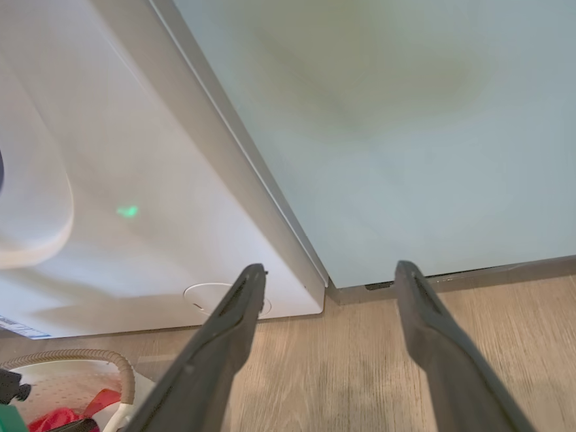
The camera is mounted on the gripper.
Find the distance between the blue sticker near x=7, y=322 and the camera.
Approx. 58.4 cm.
distance from camera to the basket near x=106, y=363?
Approx. 36.5 cm.
I'd like to know which is nearer the camera: the surface at x=64, y=134 or the pale teal cabinet near x=465, y=116.
The pale teal cabinet near x=465, y=116.
Tell me the distance from the viewpoint to the surface at x=106, y=255.
Approx. 35.6 cm.
Could you estimate how far the washing machine near x=138, y=148 is from the camera?
Approx. 23.6 cm.
Verify: the surface at x=136, y=257 has smaller depth from the camera than the surface at x=279, y=172. Reply YES or NO.
NO.
From the camera, how far is the surface at x=36, y=227?
Approx. 36.6 cm.
From the camera, how far is the surface at x=392, y=110?
Approx. 19.4 cm.
